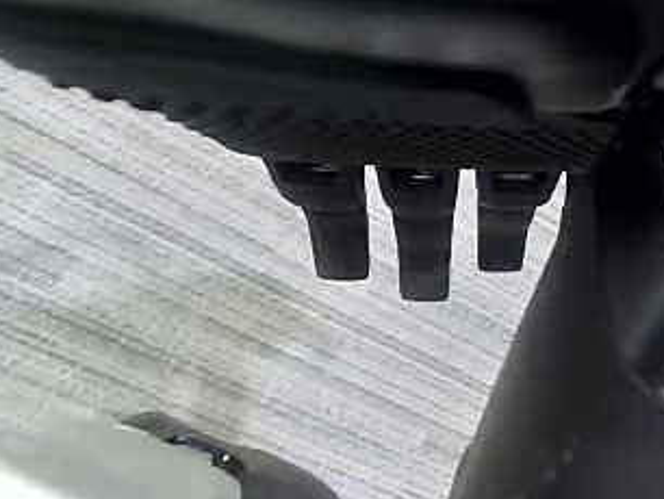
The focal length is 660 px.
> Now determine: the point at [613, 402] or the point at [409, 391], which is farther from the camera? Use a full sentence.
Between the point at [613, 402] and the point at [409, 391], the more distant from the lens is the point at [409, 391].
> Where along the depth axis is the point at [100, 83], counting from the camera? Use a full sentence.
The range from the camera to the point at [100, 83] is 7.0 cm.
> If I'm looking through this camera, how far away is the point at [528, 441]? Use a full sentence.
The point at [528, 441] sits 7.7 cm from the camera.
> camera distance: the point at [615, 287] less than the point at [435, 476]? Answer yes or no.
yes
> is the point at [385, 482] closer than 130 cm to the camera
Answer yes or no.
yes
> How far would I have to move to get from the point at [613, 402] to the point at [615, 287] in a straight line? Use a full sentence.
Between the point at [613, 402] and the point at [615, 287], the distance is 1.2 cm.
